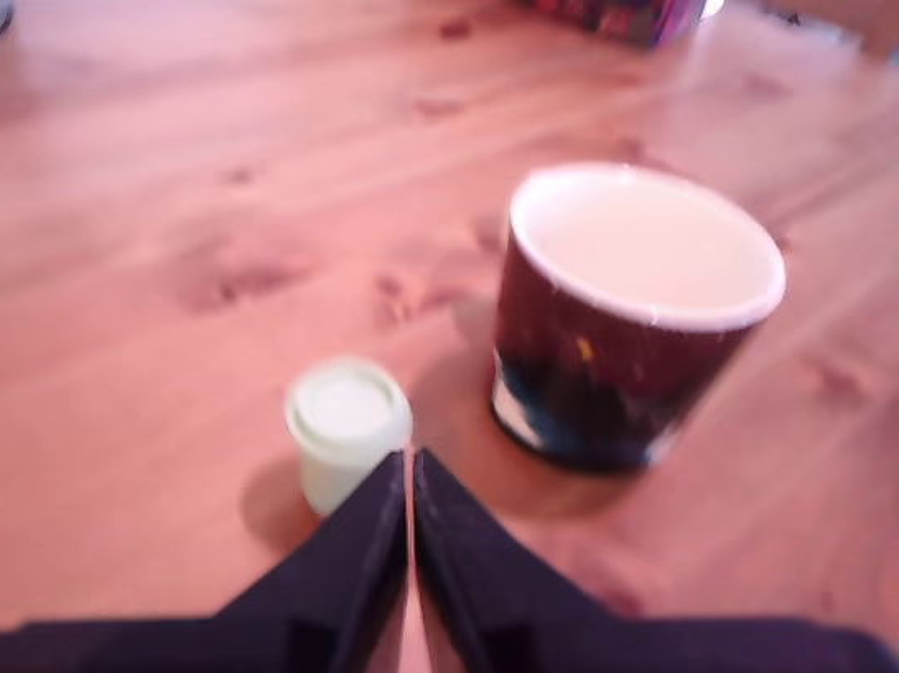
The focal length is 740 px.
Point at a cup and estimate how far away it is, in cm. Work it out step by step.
Position in the image: (641, 277)
Opposite edges: (619, 469), (656, 173)
Apparent size = √((656 - 619)² + (469 - 173)²) = 298 px
Real size ≈ 10.2 cm
Distance = focal length · real size / apparent size = 740 · 10.2 / 298 = 25.3 cm
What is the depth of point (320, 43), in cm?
52.8
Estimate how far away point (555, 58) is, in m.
0.551
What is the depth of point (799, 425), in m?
0.284
